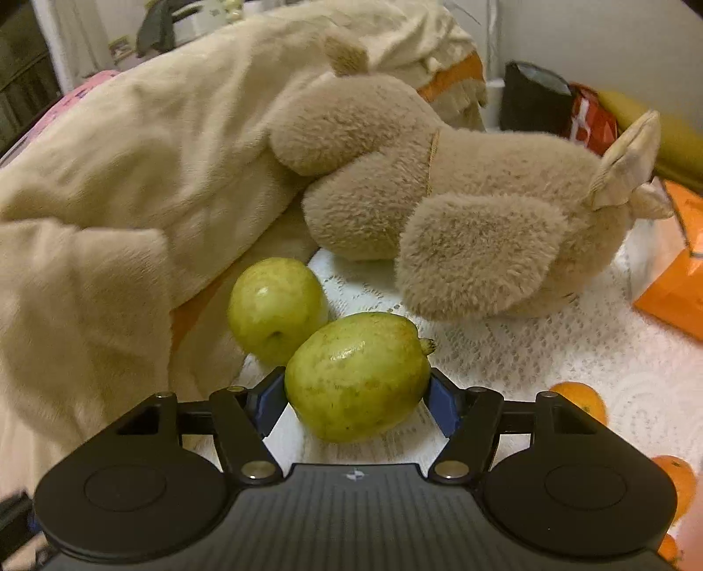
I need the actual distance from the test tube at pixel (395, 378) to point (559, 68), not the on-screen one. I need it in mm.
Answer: I can't spot any test tube.
